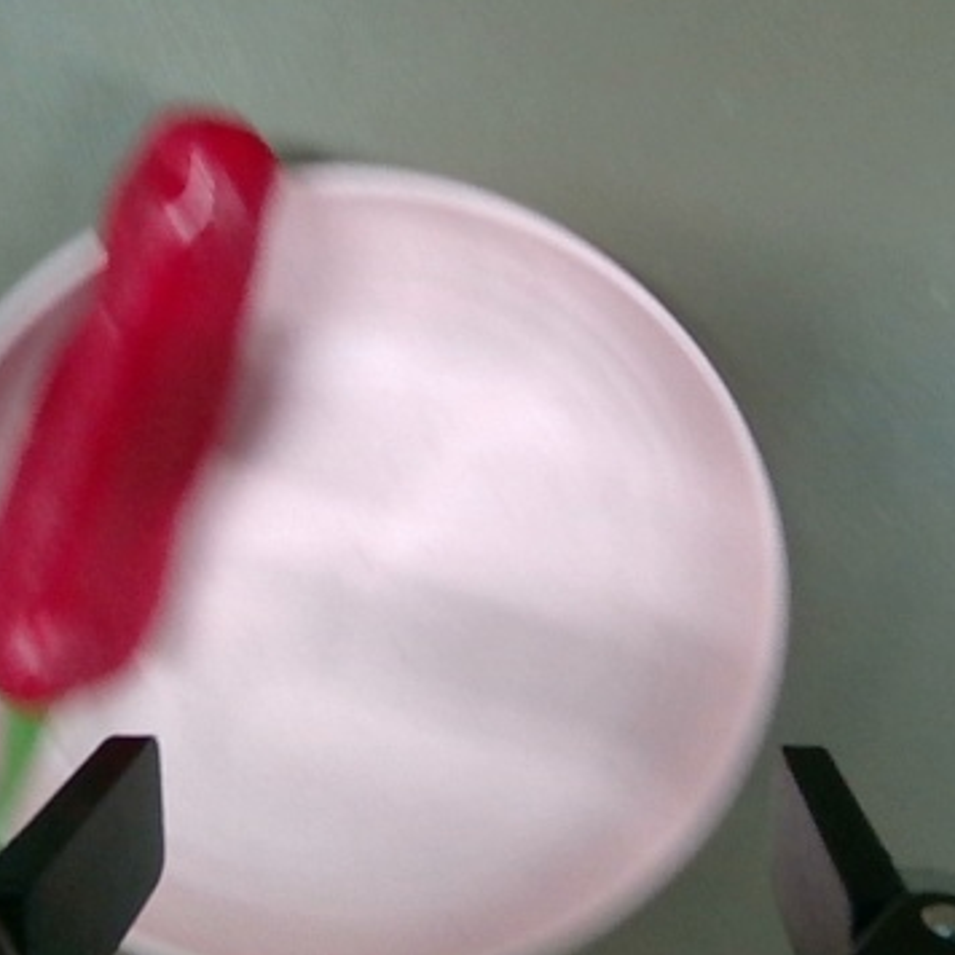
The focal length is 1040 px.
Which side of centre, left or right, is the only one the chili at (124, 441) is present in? left
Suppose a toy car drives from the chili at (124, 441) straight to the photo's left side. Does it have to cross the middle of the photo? no
